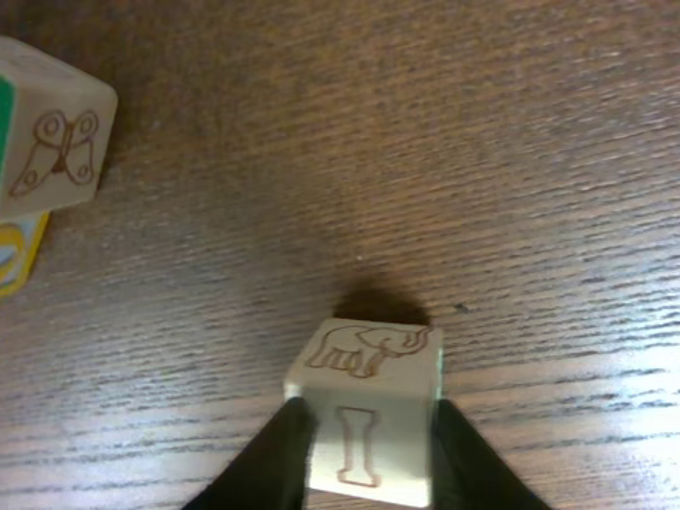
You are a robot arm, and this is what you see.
Left or right: which way must the jaws travel to line up with the green-bordered cube? left
How close are the fingertips to the elephant-topped block seen at column 363, row 376, distance-wise (cm)? Leave out the unit. 1.0
Compute the depth of the green-bordered cube in camera coordinates. Give it in cm. Leave out the unit. 8.8
The green-bordered cube relative to the end effector axis, up/down, as seen from the wrist camera (cm)? 5.9 up
